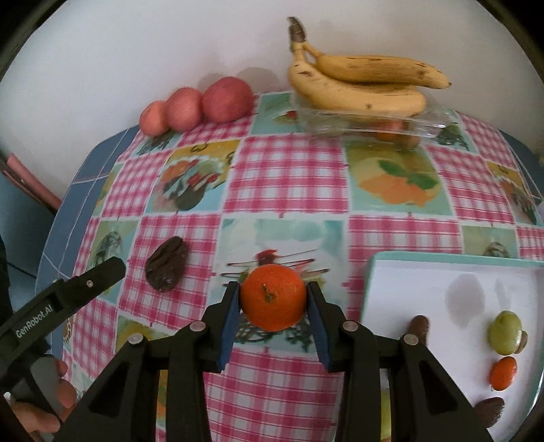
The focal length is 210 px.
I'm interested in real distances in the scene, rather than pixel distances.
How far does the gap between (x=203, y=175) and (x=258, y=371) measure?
0.219 meters

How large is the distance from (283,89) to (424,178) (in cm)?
27.3

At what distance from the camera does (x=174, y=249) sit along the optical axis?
18.3 cm

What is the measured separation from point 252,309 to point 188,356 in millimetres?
51

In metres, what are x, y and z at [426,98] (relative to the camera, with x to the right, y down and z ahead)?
(0.196, -0.170, 0.165)

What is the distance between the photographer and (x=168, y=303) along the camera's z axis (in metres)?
0.184

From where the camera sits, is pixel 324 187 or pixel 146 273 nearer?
pixel 146 273

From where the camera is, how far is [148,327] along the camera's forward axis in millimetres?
176

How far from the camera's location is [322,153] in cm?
21.9

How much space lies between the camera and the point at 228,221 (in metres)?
0.205

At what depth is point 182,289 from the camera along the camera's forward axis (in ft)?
0.615

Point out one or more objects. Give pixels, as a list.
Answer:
- tray [369,289]

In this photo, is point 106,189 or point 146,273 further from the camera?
point 106,189

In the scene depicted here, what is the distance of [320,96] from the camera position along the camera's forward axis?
16.9cm

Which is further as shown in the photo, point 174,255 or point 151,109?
point 151,109

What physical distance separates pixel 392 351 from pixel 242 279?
0.456 feet

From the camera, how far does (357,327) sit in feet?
0.237

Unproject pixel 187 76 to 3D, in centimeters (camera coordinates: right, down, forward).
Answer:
(-15.9, -30.0, 29.0)
